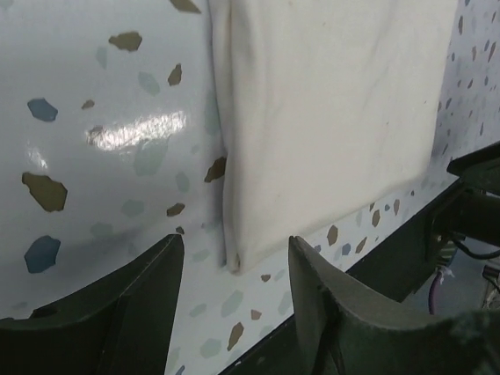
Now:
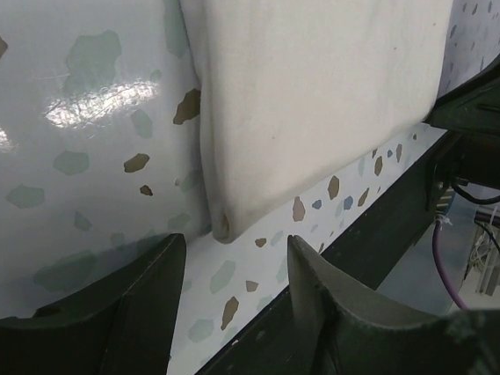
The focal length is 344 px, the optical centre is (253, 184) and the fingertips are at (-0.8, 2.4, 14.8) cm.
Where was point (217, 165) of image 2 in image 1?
[234, 210]
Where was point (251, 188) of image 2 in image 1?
[261, 231]
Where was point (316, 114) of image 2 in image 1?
[315, 177]
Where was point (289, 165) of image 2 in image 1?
[291, 217]
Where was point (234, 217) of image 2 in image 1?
[245, 254]
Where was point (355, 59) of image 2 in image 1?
[350, 134]
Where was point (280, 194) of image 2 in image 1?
[283, 239]
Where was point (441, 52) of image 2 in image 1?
[432, 124]
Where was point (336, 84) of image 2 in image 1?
[332, 154]
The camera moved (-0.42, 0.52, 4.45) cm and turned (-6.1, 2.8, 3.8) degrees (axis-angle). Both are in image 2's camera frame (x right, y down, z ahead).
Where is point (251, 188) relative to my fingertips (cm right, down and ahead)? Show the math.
In image 1: (261, 231)
Lens distortion: small
Corrected for the turn = (261, 231) rotated by (6.1, -2.8, -3.8) degrees = (246, 194)
Shift in y = 194 - 188 = 6 px, too small to triangulate
Estimated depth ≈ 14.9 cm
Right of the camera = (x - centre x) · depth / focal length = (251 - 253) · 14.9 / 344 = -0.1 cm
Down from the camera = (y - centre y) · depth / focal length = (188 - 184) · 14.9 / 344 = 0.2 cm
From the fingertips = (right, down, depth) - fingertips = (-0.1, 0.2, 14.9) - (-0.8, 2.4, 14.8) = (0.7, -2.2, 0.1) cm
Would the fingertips close on that exact spot? no
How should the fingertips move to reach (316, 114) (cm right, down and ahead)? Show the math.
In image 1: (315, 177)
Lens distortion: small
Corrected for the turn = (315, 177) rotated by (6.1, -2.8, -3.8) degrees = (296, 137)
Shift in y = 137 - 114 = 23 px
Pixels from centre = 137 - 184 = -47 px
Depth = (focal length · move down - pixels from centre · move ahead) / shift = (344 · 0.52 - (-47) · 4.45) / 23 = (178.88 - (-209.15)) / 23 = 388.03 / 23 = 16.9 cm
Right of the camera = (x - centre x) · depth / focal length = (316 - 253) · 16.9 / 344 = 3.1 cm
Down from the camera = (y - centre y) · depth / focal length = (114 - 184) · 16.9 / 344 = -3.4 cm
From the fingertips = (right, down, depth) - fingertips = (3.1, -3.4, 16.9) - (-0.8, 2.4, 14.8) = (3.9, -5.8, 2.1) cm
Would the fingertips close on that exact spot? no
